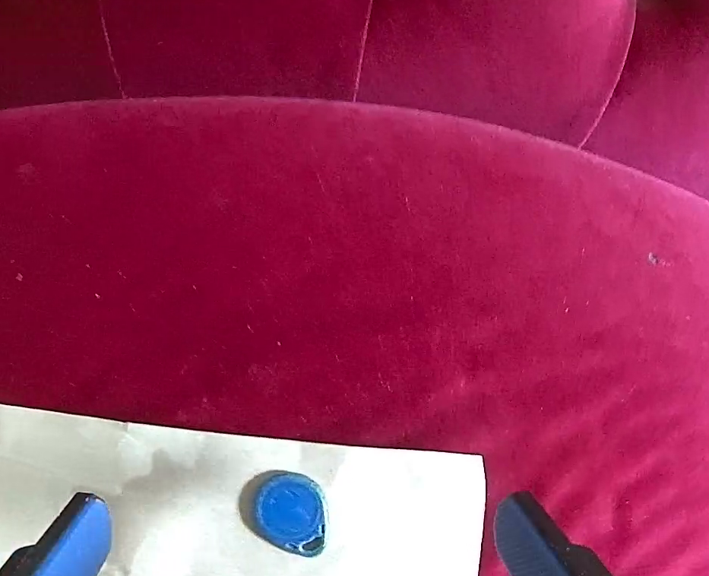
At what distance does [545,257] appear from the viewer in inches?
9.47

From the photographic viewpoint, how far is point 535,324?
0.713 feet

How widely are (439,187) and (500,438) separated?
0.141 metres

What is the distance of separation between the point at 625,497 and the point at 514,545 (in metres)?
0.130

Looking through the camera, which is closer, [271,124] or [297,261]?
[297,261]

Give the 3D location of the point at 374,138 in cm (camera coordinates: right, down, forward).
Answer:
(1.3, -9.2, 27.6)

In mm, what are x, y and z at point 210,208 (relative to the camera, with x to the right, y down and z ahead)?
(-74, -43, 233)

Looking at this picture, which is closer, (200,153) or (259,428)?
(259,428)

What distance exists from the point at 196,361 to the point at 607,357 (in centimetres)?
19.9

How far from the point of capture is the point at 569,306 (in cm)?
22.6

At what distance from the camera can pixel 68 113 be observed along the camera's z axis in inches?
10.99

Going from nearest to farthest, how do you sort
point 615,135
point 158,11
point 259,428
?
point 259,428, point 158,11, point 615,135

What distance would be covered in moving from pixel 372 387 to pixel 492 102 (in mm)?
232

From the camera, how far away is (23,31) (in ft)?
0.824

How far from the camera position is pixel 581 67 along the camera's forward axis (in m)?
0.277

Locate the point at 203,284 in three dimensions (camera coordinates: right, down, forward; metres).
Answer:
(-0.069, -0.003, 0.208)

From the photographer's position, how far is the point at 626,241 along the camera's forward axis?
0.852 ft

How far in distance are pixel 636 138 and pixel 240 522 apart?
372mm

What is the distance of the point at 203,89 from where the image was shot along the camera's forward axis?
31.0 centimetres

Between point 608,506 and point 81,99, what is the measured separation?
17.26 inches

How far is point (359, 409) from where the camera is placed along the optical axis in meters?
0.185

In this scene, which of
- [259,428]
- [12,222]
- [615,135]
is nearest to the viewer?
[259,428]

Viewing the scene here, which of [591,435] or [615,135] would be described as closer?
[591,435]
